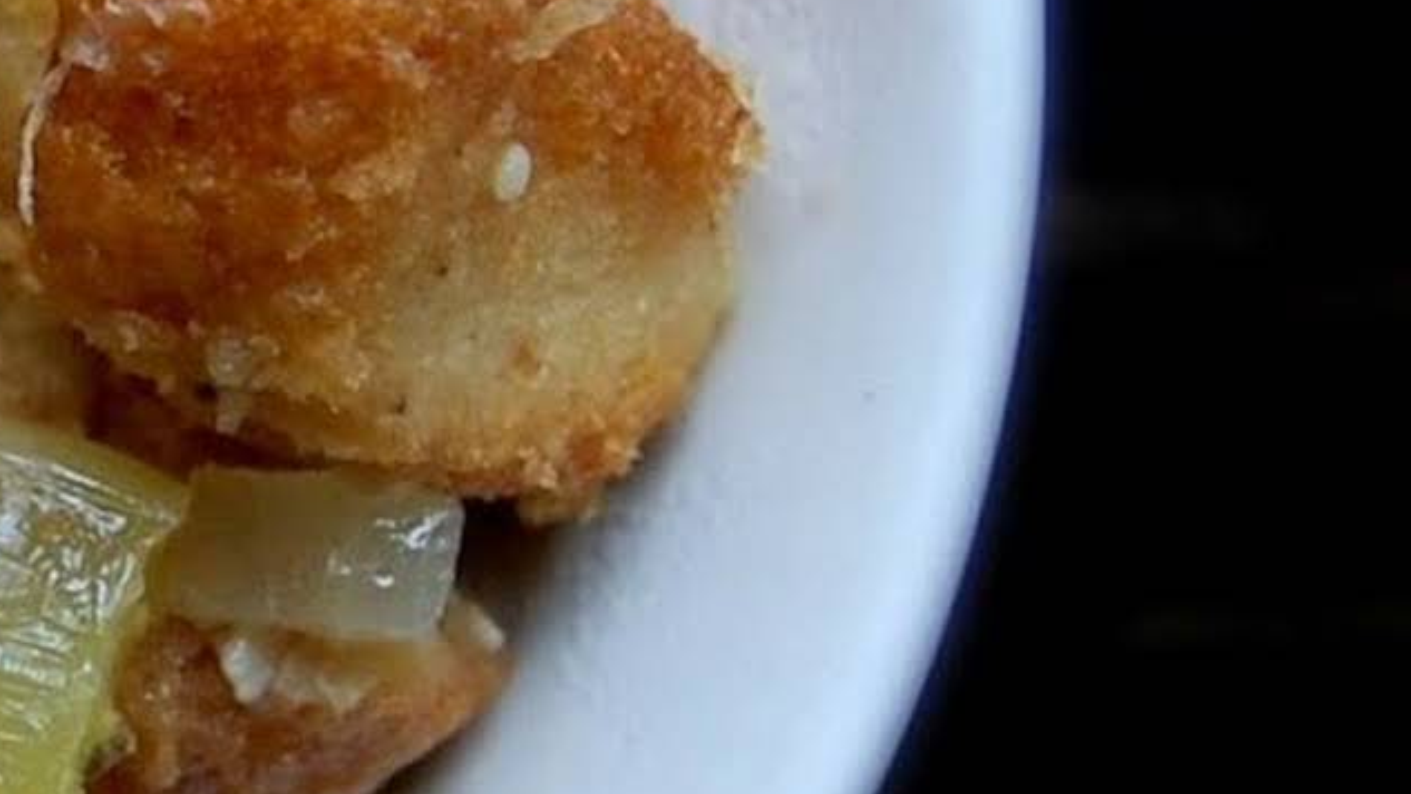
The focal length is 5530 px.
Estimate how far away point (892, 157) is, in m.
0.202
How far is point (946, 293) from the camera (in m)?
0.200
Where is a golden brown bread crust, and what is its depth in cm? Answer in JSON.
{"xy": [380, 184], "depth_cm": 19.3}
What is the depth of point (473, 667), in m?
0.207
